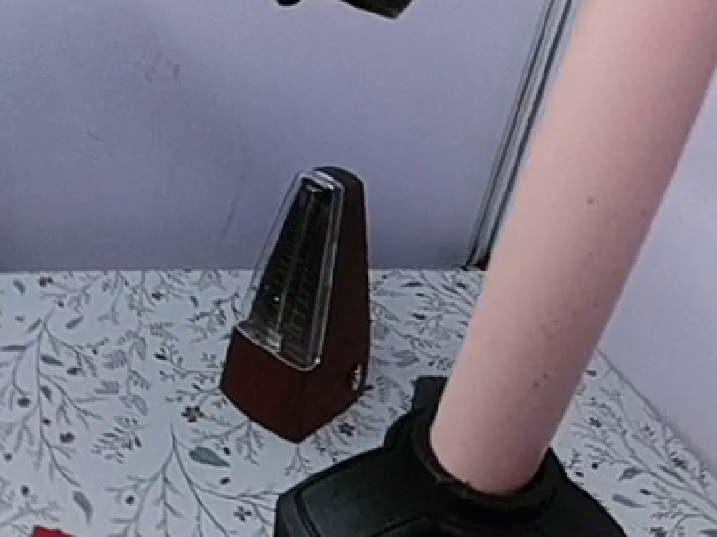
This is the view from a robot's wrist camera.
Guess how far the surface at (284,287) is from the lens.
It's 19.3in away.

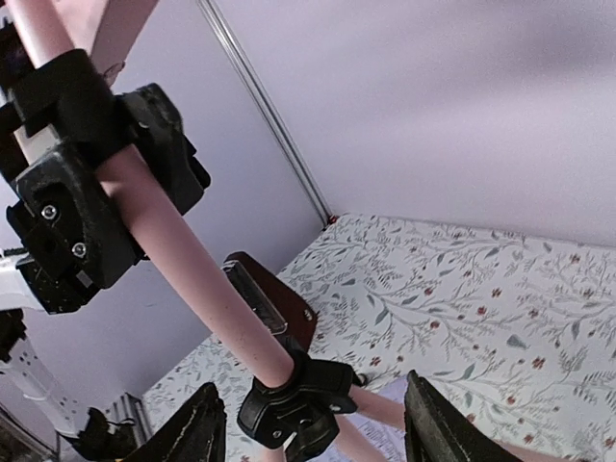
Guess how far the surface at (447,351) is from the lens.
It's 16.1in away.

